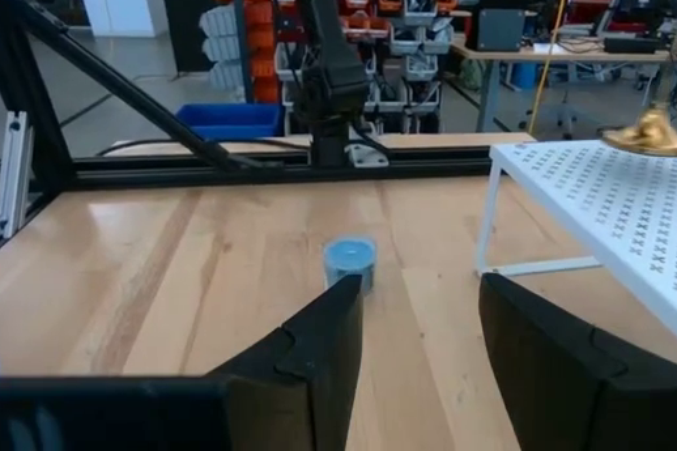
<question>Left or right: which way must the jaws travel to line up with the blue cup @ column 349, row 258?</question>
<answer>left</answer>
<question>What's the approach-axis offset to the blue cup @ column 349, row 258 from the fingertips? A rough figure will do.</question>
<answer>about 25 centimetres</answer>
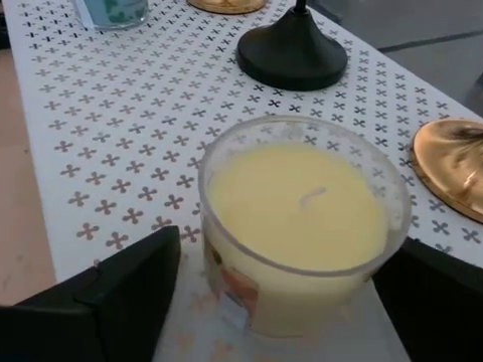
<question>Left or right: which way must the jaws travel to line up with the black holder @ column 292, row 58?</question>
<answer>right</answer>
<question>What's the approach-axis offset to the black holder @ column 292, row 58 from the fingertips? A rough figure will do.</question>
<answer>about 10 centimetres</answer>
